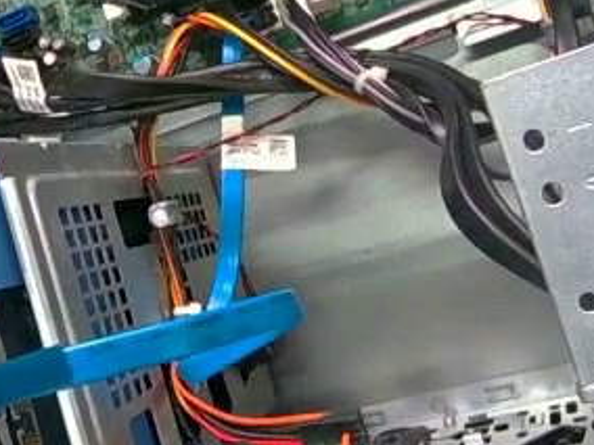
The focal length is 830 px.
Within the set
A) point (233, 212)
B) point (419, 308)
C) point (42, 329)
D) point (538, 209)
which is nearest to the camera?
point (538, 209)

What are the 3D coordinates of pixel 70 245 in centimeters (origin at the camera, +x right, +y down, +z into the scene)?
(-6.3, 0.6, 22.4)

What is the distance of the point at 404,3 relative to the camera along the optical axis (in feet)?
0.995

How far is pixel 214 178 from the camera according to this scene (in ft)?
1.081

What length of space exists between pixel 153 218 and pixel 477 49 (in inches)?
5.30

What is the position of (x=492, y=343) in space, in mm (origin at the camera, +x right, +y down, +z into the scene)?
(72, 45, 322)

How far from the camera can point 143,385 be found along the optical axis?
9.53 inches

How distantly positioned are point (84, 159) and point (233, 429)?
9.2 centimetres

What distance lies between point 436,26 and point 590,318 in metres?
0.175

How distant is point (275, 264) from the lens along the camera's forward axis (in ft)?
1.126

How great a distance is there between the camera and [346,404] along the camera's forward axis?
0.341 metres

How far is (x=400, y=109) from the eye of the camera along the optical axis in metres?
0.245

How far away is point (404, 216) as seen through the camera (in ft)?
1.075

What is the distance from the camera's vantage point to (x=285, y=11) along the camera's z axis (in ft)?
0.918

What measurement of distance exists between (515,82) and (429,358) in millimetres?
193

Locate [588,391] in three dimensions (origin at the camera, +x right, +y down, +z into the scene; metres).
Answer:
(0.052, 0.030, 0.156)

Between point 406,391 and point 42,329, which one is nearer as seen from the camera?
point 42,329

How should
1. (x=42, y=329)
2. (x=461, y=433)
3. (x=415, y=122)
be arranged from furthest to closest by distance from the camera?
(x=461, y=433) → (x=415, y=122) → (x=42, y=329)

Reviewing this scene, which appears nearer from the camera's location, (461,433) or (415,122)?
(415,122)

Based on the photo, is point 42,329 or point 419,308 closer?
point 42,329

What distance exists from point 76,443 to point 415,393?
6.48 inches

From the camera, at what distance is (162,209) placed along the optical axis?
267 millimetres
